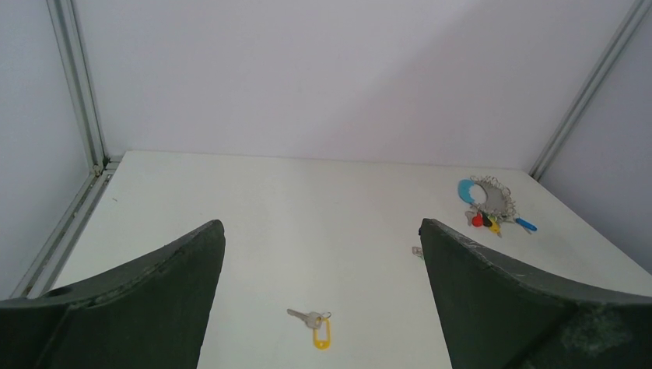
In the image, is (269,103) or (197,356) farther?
(269,103)

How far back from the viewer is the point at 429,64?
0.757 m

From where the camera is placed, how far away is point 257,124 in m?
0.759

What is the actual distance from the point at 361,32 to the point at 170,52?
0.376 metres

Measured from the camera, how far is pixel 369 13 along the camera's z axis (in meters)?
0.669

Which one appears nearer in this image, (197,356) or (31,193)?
(197,356)

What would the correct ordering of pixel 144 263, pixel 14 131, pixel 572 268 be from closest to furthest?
pixel 144 263
pixel 14 131
pixel 572 268

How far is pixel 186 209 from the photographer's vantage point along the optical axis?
613 mm

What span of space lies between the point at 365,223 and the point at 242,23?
45.1 cm

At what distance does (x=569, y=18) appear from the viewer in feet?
2.493

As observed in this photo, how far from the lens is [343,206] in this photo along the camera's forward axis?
0.705 m

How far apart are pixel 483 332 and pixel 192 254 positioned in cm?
9.2

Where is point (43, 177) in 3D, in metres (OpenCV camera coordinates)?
(-0.452, -0.012, 0.533)

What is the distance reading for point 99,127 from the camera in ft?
2.246

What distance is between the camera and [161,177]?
2.214 feet

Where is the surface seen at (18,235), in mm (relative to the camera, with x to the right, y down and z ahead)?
(-438, 73, 474)

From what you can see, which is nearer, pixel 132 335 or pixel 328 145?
pixel 132 335

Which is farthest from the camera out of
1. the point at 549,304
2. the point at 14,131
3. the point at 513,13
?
the point at 513,13

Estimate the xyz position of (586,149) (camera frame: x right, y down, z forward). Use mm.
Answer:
(703, -95, 895)

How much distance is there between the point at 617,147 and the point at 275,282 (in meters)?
0.893

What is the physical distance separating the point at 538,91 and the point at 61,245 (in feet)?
3.539

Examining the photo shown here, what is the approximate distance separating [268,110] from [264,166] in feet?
0.414

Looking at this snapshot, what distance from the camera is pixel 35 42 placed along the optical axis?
1.662 feet
